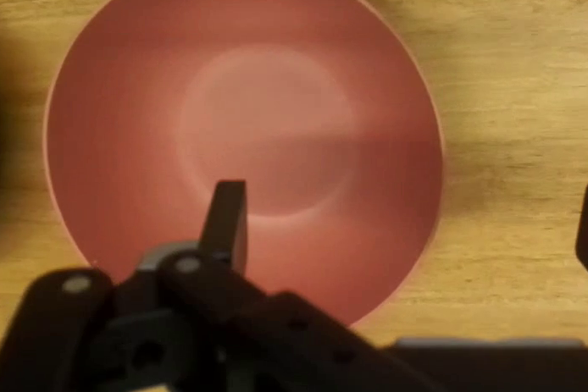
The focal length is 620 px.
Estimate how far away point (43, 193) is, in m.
0.348
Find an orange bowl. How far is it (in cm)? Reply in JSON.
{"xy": [239, 76], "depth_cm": 31.3}
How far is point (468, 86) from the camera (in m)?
0.298
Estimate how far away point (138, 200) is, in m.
0.307
